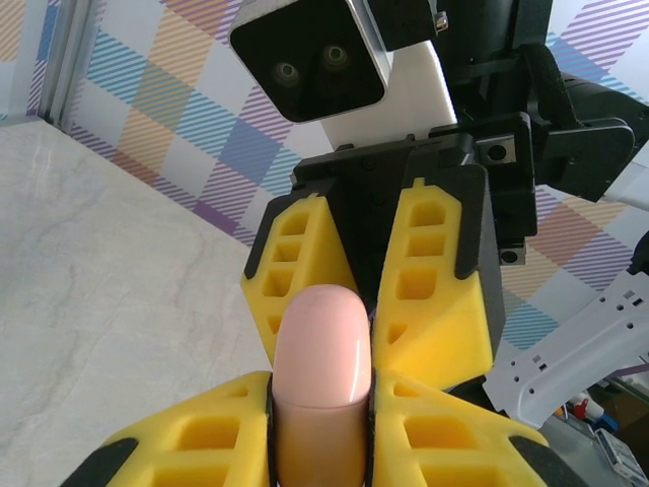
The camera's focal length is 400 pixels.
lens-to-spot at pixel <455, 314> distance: 9.7cm
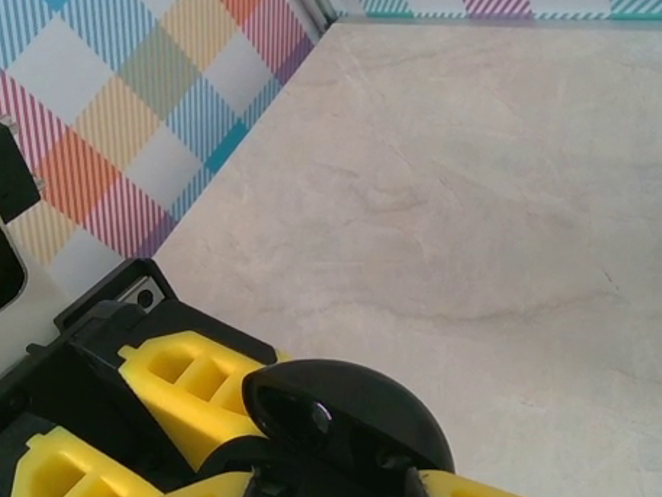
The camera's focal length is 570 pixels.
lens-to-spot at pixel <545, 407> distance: 39.9cm
